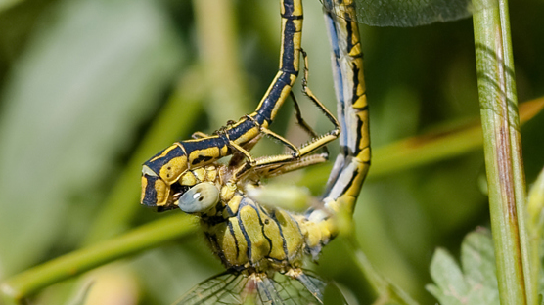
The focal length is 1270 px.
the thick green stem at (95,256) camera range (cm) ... 11.8
